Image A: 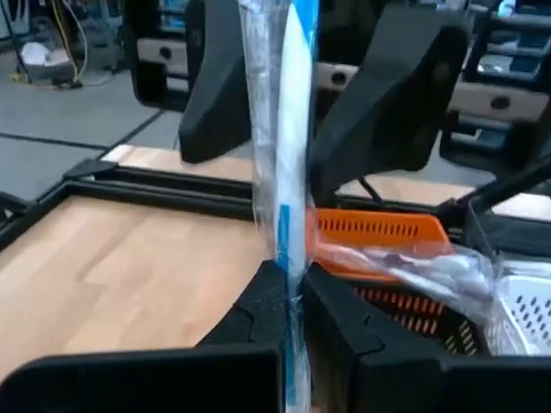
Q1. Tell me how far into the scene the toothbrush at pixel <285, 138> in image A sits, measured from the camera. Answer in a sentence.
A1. That's 0.097 m.

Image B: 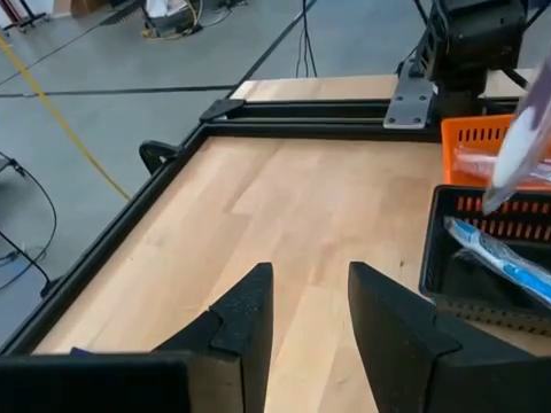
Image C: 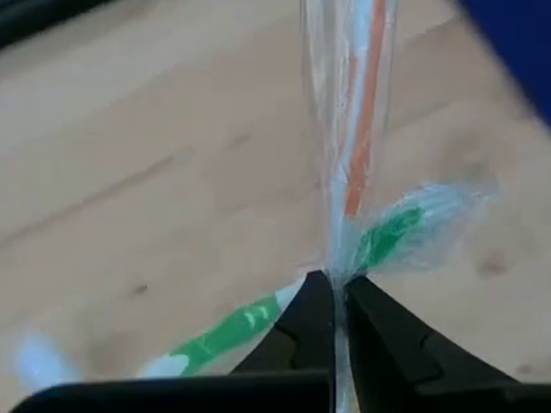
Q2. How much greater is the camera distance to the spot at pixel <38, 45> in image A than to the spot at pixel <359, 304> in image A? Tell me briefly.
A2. 3.647 m, approximately.

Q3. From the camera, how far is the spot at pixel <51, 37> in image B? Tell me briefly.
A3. Maybe 5.265 m.

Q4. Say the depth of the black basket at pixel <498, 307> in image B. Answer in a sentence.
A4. I'd estimate 0.255 m.

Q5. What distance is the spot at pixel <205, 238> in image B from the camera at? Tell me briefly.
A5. Around 0.434 m.

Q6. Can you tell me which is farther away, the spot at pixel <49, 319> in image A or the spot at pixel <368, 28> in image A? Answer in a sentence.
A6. The spot at pixel <49, 319> in image A is the more distant one.

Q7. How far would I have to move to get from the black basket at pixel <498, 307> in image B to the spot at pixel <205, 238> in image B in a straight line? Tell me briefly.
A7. Close to 0.299 m.

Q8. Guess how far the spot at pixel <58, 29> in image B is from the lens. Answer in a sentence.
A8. I'd estimate 5.439 m.

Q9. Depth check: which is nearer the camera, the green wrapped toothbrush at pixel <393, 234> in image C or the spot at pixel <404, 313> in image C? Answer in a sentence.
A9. That's the spot at pixel <404, 313> in image C.

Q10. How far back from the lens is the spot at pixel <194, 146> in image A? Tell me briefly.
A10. 0.098 m.

